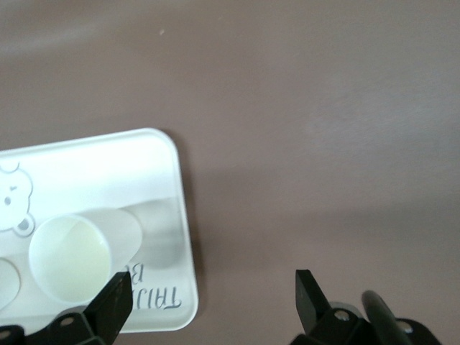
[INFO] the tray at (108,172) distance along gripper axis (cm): 16
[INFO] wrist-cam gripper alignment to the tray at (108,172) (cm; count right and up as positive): -13, 4
